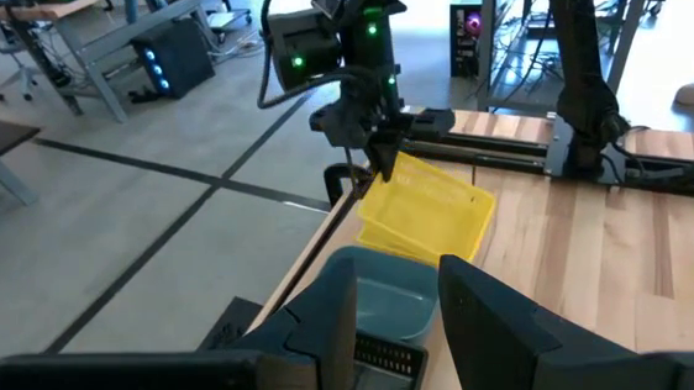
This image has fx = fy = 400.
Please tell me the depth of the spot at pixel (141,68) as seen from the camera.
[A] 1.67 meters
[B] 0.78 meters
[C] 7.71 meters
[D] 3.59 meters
D
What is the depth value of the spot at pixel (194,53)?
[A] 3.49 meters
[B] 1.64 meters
A
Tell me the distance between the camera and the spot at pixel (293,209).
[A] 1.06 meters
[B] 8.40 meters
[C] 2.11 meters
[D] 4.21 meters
C
